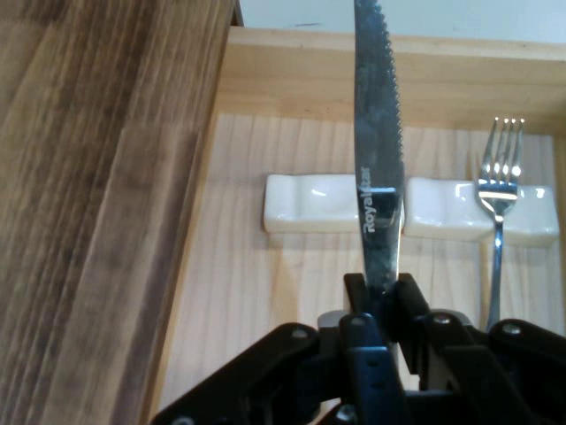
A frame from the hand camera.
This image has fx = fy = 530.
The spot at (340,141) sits 0.452 m from the camera.
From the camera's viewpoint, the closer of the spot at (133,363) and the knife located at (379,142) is the knife located at (379,142).
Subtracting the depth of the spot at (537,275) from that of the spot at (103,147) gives -0.063 m.
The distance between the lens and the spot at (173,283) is 0.301 m.
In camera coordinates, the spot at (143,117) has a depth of 0.338 m.
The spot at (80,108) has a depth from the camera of 0.344 m.
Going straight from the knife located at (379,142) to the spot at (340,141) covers 0.297 m.
